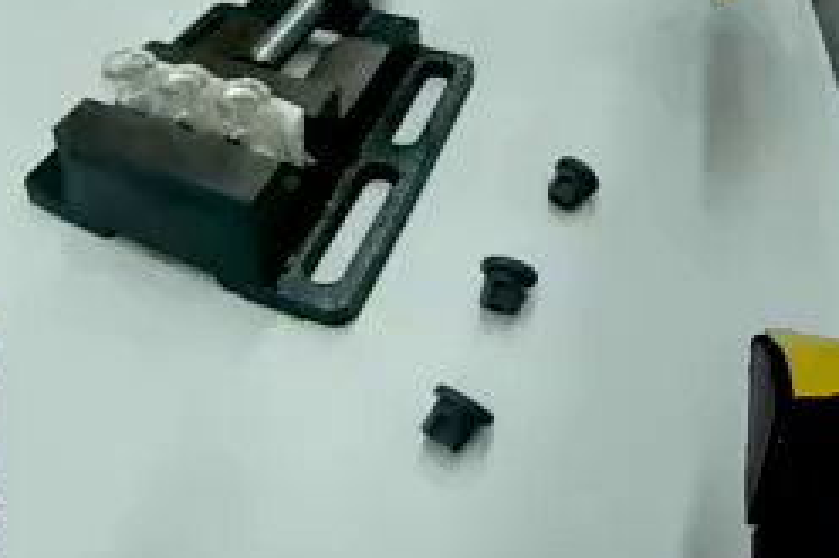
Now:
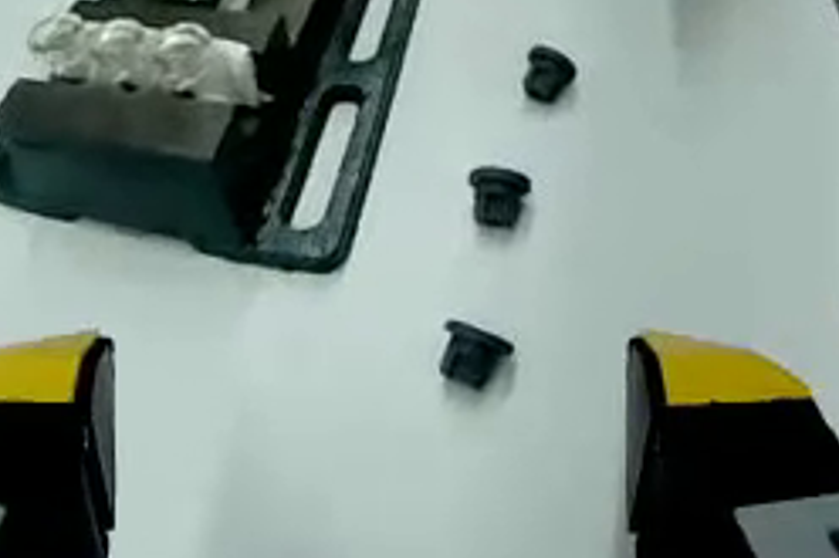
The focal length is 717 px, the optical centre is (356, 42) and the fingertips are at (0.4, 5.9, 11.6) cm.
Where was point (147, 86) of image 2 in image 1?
[203, 128]
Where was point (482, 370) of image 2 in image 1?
[460, 434]
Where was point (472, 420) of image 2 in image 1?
[446, 477]
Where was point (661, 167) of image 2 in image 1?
[663, 280]
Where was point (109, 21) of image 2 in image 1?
[179, 65]
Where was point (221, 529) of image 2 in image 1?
[194, 536]
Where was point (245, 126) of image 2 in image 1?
[286, 182]
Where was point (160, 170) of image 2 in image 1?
[201, 206]
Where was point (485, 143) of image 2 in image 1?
[502, 236]
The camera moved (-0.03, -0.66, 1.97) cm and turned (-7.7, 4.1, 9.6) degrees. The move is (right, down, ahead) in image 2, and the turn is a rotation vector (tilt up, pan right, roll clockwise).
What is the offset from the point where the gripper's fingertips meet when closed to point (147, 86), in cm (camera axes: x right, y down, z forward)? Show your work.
Same point in image 1: (203, 128)
Lens distortion: small
With the camera's turn undone = (203, 128) rotated by (7.7, -4.1, -9.6) degrees = (159, 61)
Disparity in y = 61 - 86 = -25 px
Pixels from centre = 61 - 42 = 19 px
Depth = (focal length * move down - pixels from centre * move ahead) / disparity = (717 * (-0.66) - 19 * 1.97) / (-25) = (-473.22 - 37.43) / (-25) = -510.65 / (-25) = 20.4 cm
Right of the camera ~ -6.1 cm
Down from the camera ~ 1.3 cm
Offset = (right, down, depth) - fingertips = (-6.1, 1.3, 20.4) - (0.4, 5.9, 11.6) = (-6.5, -4.6, 8.8) cm
Would closing now pinch that exact spot? no
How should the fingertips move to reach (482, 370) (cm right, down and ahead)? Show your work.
Same point in image 1: (460, 434)
Lens distortion: too large to triangulate
Depth ~ 17.1 cm
Right of the camera ~ 3.3 cm
Down from the camera ~ 8.6 cm
Offset = (right, down, depth) - fingertips = (3.3, 8.6, 17.1) - (0.4, 5.9, 11.6) = (2.9, 2.7, 5.5) cm
Would closing now pinch that exact spot? no
